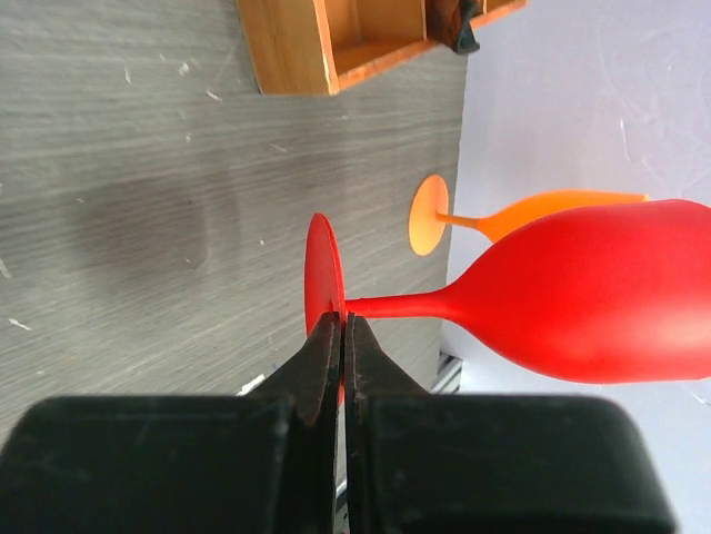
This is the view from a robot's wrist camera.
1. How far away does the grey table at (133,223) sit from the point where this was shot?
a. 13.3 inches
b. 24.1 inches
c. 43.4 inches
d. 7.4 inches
d.
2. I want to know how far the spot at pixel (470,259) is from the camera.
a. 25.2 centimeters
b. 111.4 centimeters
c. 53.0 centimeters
c.
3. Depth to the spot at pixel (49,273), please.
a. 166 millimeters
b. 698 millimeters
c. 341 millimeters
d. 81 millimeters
a.
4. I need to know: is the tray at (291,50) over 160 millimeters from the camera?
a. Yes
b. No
a.
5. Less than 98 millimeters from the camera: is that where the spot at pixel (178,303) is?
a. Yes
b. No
b.
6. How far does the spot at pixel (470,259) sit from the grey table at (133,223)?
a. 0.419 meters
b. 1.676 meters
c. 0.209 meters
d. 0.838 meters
a.
